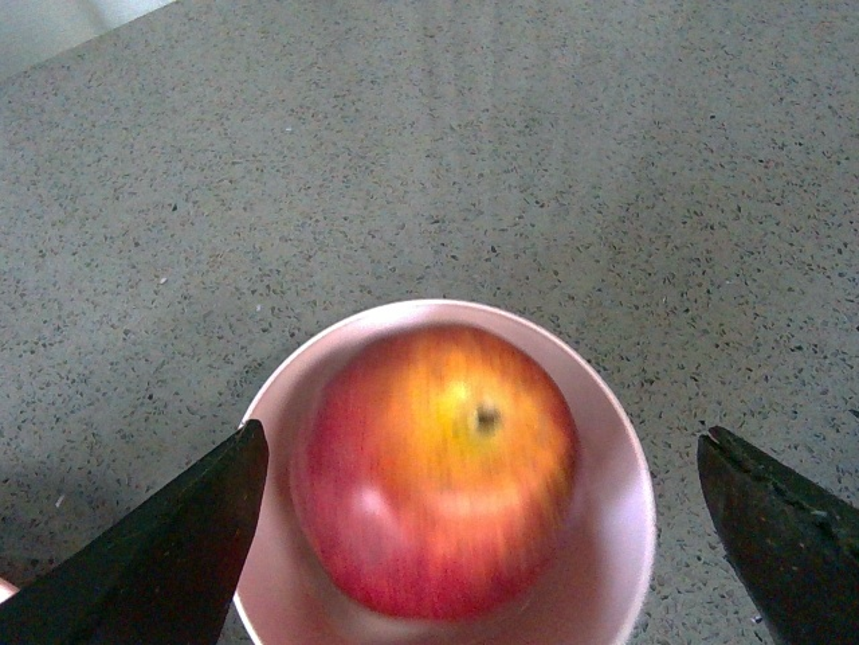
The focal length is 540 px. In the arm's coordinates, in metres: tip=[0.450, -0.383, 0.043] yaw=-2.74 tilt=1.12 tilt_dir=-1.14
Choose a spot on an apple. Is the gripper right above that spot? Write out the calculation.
Apple: pixel (434, 456)
Going straight down, the gripper lands at: (472, 473)
Gap right in the picture ≈ -0.008 m
Gap up in the picture ≈ 0.004 m
Picture right, in the arm's axes = (cos(yaw), sin(yaw)) = (cos(-2.74), sin(-2.74)) = (-0.920, -0.391)
Picture up, in the arm's axes = (-sin(yaw), cos(yaw)) = (0.391, -0.920)
Move = gap right × picture right + gap up × picture up = -0.008 × (-0.920, -0.391) + 0.004 × (0.391, -0.920) = (0.009, -0.001) m
Target = tip + move = (0.450, -0.383) + (0.009, -0.001) = (0.459, -0.384) m
Length of the move = √(0.009² + (-0.001)²) = 0.009 m
Lined up (within 0.02 m)? 0.009 < 0.02, so yes
